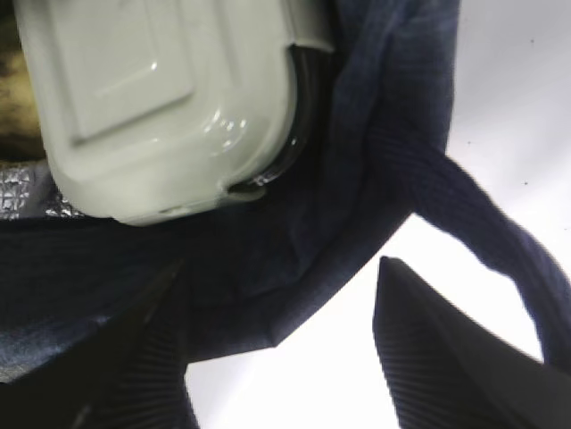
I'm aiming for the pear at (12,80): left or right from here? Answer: left
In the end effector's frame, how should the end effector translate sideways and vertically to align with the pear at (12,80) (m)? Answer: 0.100 m to the left / 0.045 m up
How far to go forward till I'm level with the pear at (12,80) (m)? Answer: 0.072 m
